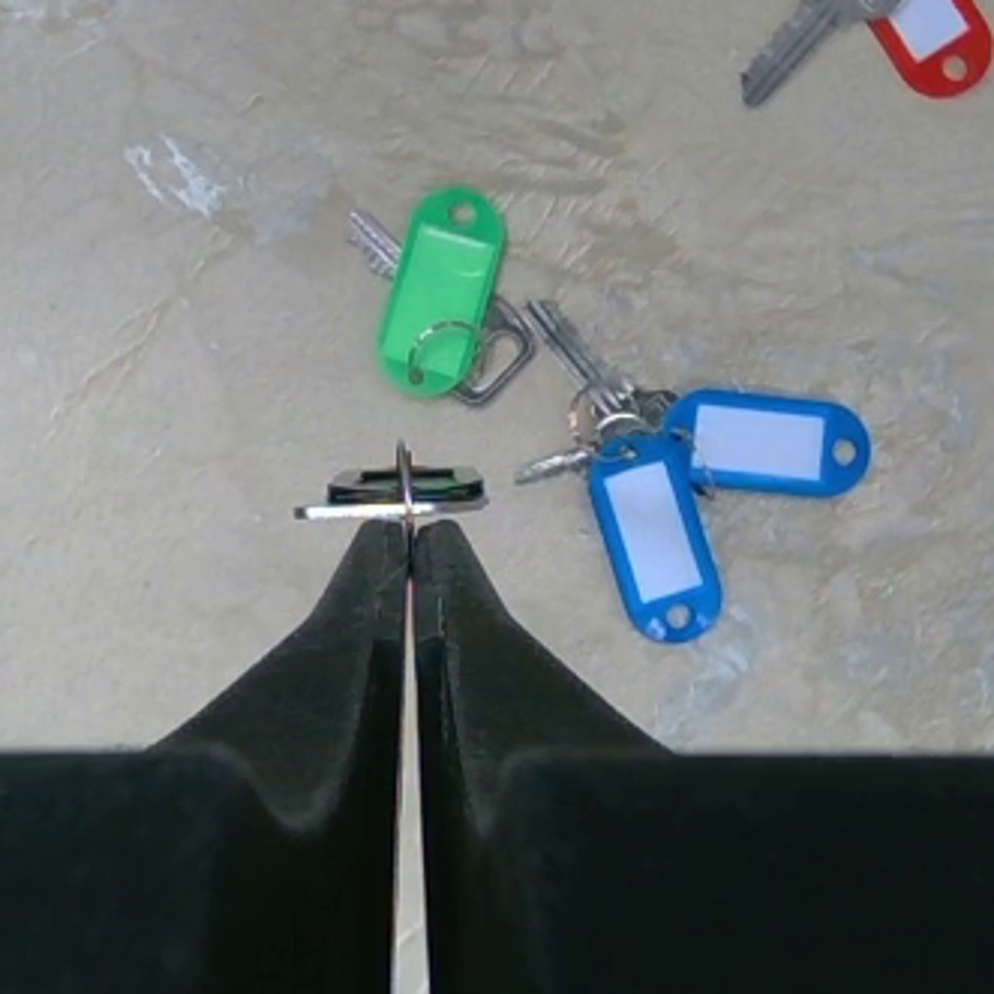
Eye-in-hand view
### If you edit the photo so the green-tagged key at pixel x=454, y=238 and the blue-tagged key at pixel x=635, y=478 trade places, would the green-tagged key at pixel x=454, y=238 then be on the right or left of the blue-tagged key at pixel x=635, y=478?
right

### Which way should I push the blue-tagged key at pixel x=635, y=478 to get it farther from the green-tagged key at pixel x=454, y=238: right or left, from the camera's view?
right

